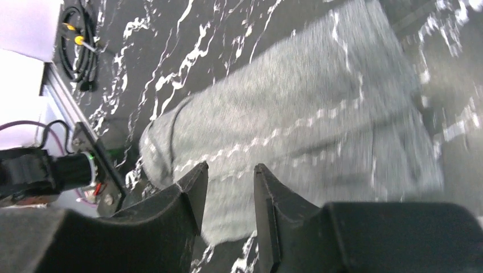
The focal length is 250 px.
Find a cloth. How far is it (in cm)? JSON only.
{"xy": [311, 113], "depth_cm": 19.8}
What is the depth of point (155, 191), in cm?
35.5
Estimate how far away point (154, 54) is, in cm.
32.4
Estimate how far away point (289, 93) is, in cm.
19.8
